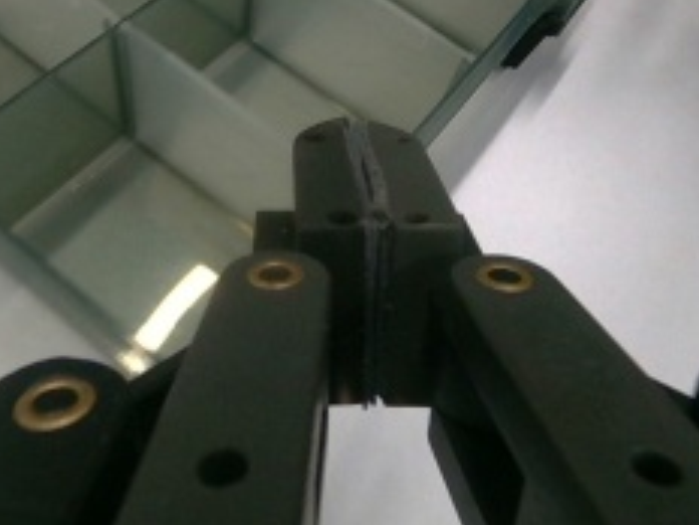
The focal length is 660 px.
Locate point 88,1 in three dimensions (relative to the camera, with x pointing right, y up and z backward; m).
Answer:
(-0.056, 0.056, -0.136)

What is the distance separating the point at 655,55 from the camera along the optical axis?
0.753 ft

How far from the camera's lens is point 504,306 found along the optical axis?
0.218ft

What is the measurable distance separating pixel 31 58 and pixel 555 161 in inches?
6.05

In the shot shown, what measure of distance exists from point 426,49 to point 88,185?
0.294 ft

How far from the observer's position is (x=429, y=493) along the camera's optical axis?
14.8 centimetres

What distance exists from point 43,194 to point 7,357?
4.0 cm

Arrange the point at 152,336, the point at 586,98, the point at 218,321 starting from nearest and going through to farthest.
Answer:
the point at 218,321
the point at 152,336
the point at 586,98

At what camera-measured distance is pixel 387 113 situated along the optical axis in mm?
179

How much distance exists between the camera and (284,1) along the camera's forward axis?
0.558 ft

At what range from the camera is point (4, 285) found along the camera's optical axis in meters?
0.15

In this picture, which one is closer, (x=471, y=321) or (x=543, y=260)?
(x=471, y=321)

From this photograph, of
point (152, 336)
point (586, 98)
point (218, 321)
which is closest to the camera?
point (218, 321)

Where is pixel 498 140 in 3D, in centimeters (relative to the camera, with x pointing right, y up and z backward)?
(4.4, 3.7, -19.7)

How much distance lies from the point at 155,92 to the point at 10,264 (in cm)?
5.3

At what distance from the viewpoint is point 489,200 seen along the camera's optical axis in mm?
187

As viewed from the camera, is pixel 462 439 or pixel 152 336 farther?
pixel 152 336

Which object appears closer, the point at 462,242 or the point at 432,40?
the point at 462,242

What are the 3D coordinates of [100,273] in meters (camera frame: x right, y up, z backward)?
(-0.059, -0.002, -0.152)

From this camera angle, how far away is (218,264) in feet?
0.53

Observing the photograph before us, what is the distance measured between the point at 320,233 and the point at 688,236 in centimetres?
16.0

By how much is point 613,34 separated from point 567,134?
0.175 ft

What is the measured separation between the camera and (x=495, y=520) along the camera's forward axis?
0.222 feet
